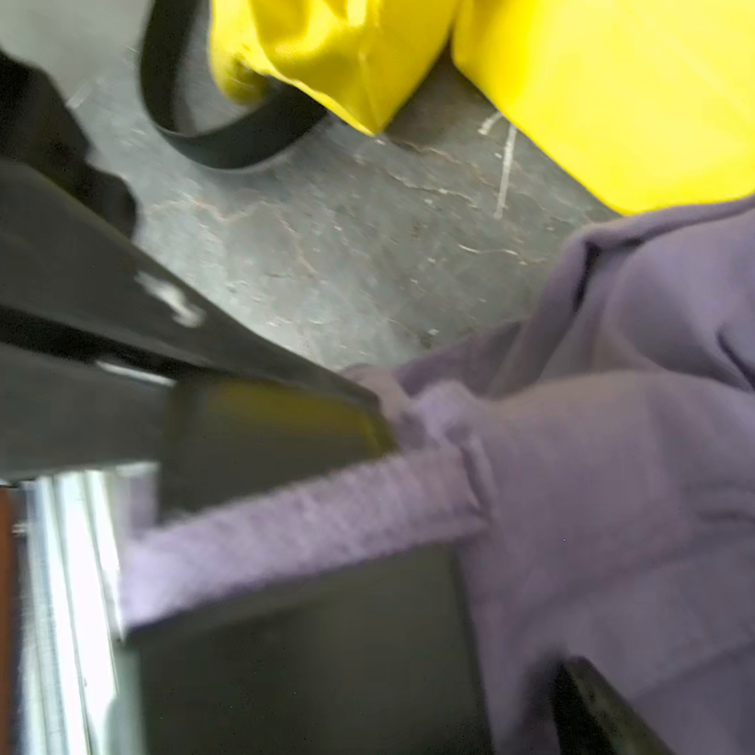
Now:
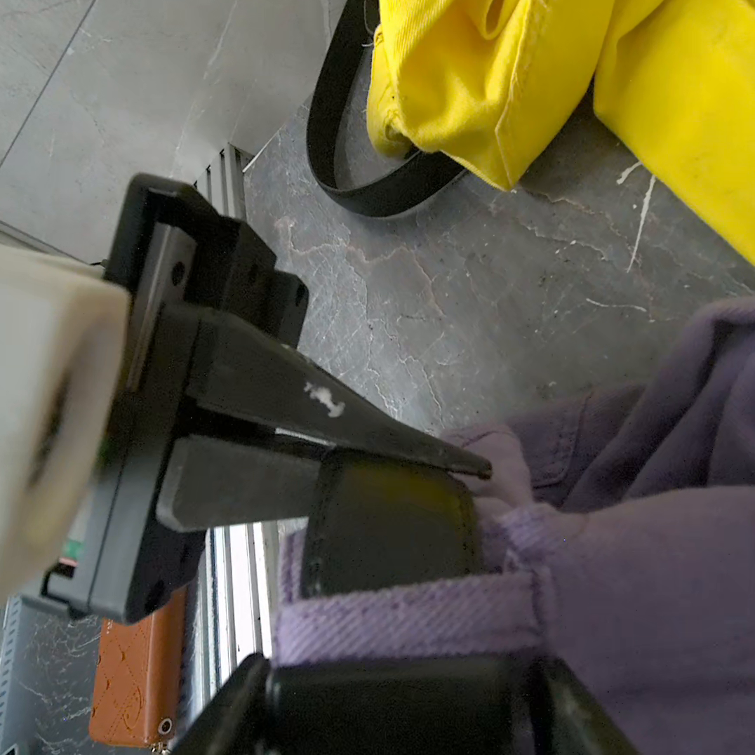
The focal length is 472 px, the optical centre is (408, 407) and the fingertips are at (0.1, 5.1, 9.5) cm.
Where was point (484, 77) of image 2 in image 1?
out of view
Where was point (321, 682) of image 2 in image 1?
[204, 630]
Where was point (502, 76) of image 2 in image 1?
out of view
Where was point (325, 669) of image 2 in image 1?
[208, 612]
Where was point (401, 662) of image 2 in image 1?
[318, 578]
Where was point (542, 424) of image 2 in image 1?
[428, 368]
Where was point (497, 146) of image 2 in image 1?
[363, 78]
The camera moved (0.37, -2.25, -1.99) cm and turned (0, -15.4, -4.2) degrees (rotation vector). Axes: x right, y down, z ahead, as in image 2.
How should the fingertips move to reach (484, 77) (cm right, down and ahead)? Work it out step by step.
Match in image 1: out of view, so can't triangulate
Depth ≈ 24.3 cm
Right of the camera ≈ 3.9 cm
Down from the camera ≈ -15.9 cm
Offset = (right, down, depth) - fingertips = (3.9, -15.9, 24.3) - (0.1, 5.1, 9.5) = (3.8, -21.0, 14.8) cm
Would closing now pinch that exact spot? no
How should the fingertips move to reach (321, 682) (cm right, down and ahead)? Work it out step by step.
Match in image 1: (204, 630)
Lens distortion: small, but non-square pixels can throw off triangulation
Depth ≈ 7.8 cm
Right of the camera ≈ -1.4 cm
Down from the camera ≈ 4.2 cm
Offset = (right, down, depth) - fingertips = (-1.4, 4.2, 7.8) - (0.1, 5.1, 9.5) = (-1.5, -0.9, -1.7) cm
Would closing now pinch that exact spot? maybe
